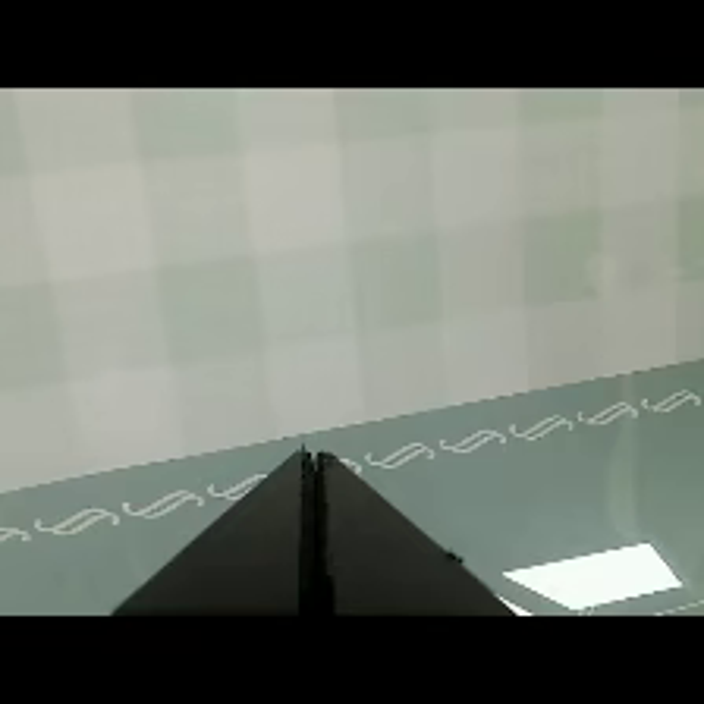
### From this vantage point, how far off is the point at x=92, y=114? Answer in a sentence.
The point at x=92, y=114 lies at roughly 27.4 cm from the camera.

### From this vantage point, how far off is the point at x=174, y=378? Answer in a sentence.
The point at x=174, y=378 lies at roughly 30.2 cm from the camera.

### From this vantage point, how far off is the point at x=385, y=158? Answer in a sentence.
The point at x=385, y=158 lies at roughly 30.4 cm from the camera.

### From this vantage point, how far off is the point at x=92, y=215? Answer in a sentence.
The point at x=92, y=215 lies at roughly 28.2 cm from the camera.

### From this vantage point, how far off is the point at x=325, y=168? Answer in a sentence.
The point at x=325, y=168 lies at roughly 29.9 cm from the camera.

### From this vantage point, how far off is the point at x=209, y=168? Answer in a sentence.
The point at x=209, y=168 lies at roughly 28.8 cm from the camera.

